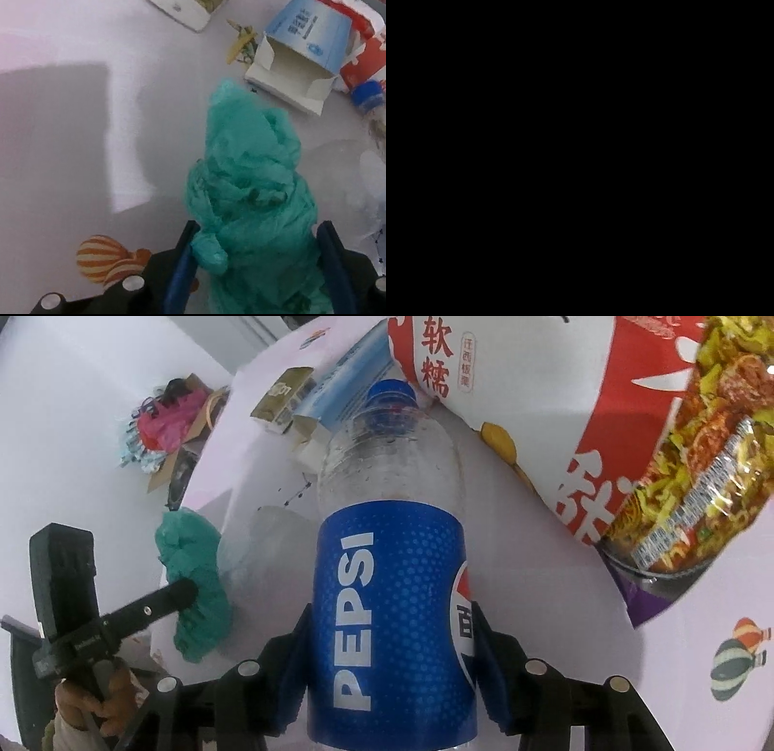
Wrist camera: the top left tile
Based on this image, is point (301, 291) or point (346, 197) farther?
point (346, 197)

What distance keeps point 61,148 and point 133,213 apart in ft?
0.170

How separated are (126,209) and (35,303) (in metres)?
0.068

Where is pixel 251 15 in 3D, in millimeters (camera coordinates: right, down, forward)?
(55, -148, 269)

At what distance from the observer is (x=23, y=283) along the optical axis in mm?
108

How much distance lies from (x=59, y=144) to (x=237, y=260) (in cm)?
10.9

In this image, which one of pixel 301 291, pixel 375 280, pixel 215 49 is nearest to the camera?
pixel 375 280

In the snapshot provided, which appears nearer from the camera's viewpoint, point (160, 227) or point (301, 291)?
point (301, 291)

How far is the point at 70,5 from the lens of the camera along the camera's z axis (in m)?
0.186

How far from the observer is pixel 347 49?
0.804 feet

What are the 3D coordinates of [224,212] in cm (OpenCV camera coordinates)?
(1.0, 1.9, 9.6)

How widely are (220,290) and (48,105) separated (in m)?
0.133

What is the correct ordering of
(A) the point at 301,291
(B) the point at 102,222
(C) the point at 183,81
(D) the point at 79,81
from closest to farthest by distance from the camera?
1. (A) the point at 301,291
2. (B) the point at 102,222
3. (D) the point at 79,81
4. (C) the point at 183,81

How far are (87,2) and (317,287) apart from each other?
0.784 feet

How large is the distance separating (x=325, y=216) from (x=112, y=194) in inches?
4.57

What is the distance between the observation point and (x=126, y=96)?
17.3cm

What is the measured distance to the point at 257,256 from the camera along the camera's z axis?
9.7 cm

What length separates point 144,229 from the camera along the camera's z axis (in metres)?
0.143

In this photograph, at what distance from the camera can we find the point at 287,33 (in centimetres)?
21.6

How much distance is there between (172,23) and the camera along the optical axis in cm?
21.7

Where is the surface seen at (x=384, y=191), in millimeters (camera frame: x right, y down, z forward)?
(116, 22, 147)

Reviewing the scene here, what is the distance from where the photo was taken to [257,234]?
0.304ft

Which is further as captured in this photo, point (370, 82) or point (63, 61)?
point (370, 82)
